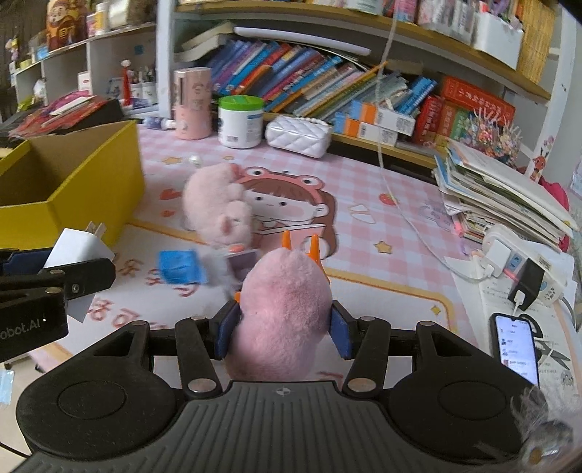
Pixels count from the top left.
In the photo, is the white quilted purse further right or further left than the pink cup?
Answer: Right
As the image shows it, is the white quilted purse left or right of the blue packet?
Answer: Right
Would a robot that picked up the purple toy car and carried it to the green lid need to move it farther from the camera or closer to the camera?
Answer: Farther
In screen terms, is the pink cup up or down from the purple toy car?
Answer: Up
